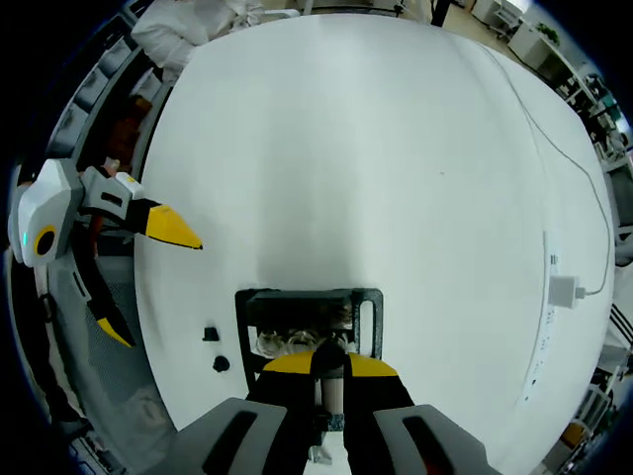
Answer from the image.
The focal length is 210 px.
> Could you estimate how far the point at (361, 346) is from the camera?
around 17.8 cm
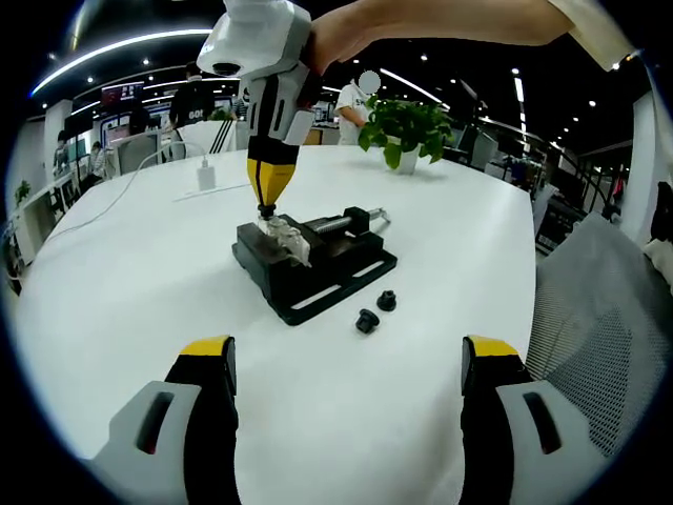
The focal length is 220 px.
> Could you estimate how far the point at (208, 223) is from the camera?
around 29.3 cm
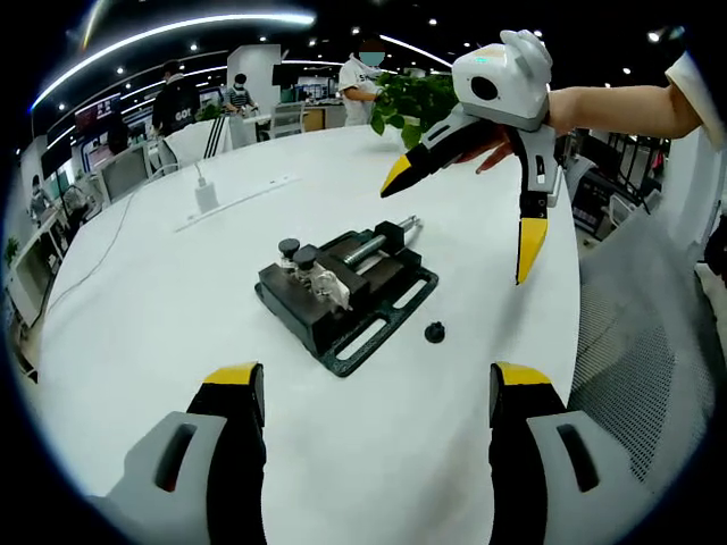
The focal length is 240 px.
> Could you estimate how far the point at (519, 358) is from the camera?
around 18.3 cm
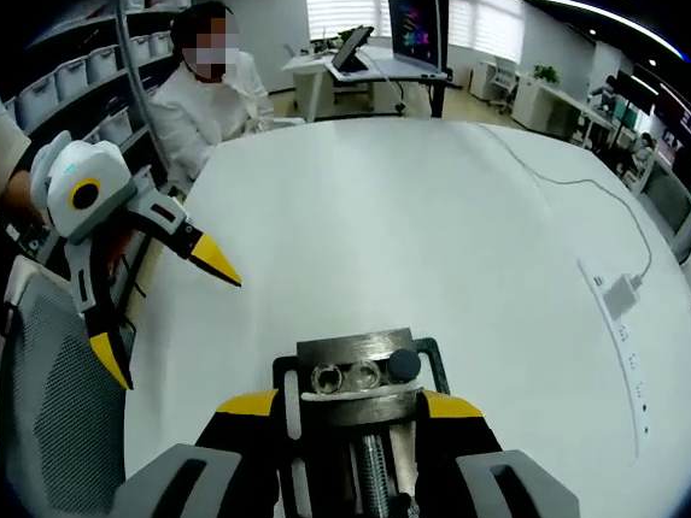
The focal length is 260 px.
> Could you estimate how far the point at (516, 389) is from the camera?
around 16.4 cm
